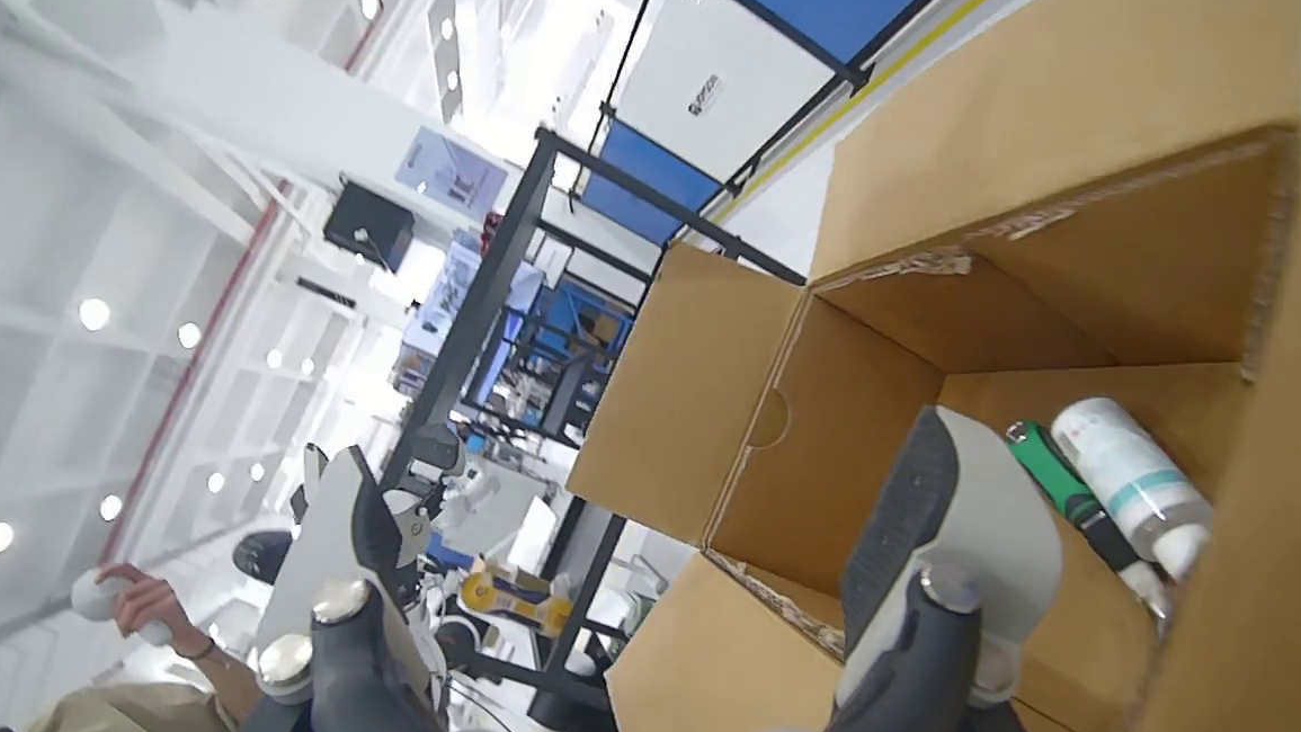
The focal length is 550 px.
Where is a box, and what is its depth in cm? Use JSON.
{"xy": [1105, 195], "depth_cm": 21.1}
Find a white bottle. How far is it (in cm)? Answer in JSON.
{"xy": [1125, 467], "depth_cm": 27.4}
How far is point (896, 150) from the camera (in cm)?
35.1
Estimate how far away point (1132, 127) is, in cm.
20.2
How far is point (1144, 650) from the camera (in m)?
0.271
